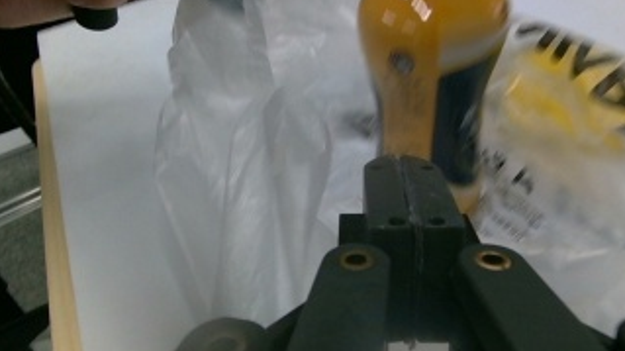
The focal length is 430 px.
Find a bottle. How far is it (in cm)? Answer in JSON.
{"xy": [432, 57], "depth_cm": 15.2}
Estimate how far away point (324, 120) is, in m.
0.304
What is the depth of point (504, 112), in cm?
28.3
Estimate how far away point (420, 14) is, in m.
0.145
